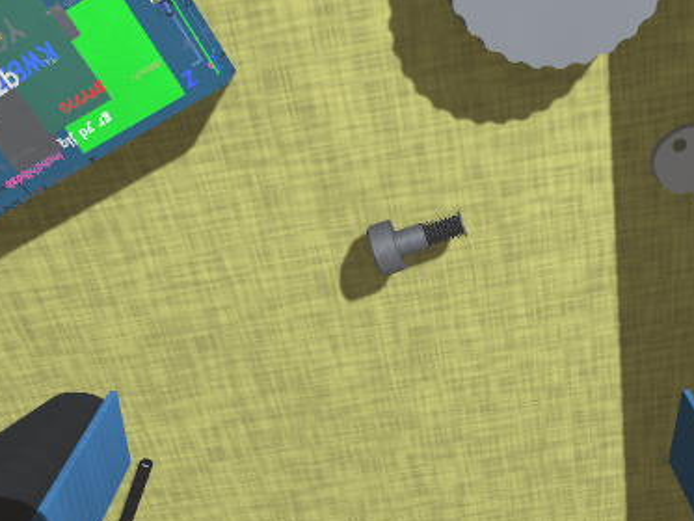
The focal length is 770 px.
What's the depth of the spot at (382, 510) in this frame?

10.7 in

Depth comparison between the spot at (605, 425) and the bolt located at (408, 240): which is farther?

the spot at (605, 425)

hey which is further back, the spot at (123, 242) or the spot at (12, 151)

the spot at (123, 242)

Is the spot at (479, 428) more than 6 in from where the picture was taken? Write 1 for yes and 0 for no.

1

How far is the spot at (34, 222) from where the picture was taken?

9.1 in

Find the distance between the spot at (477, 79) and the camera.

8.2 in

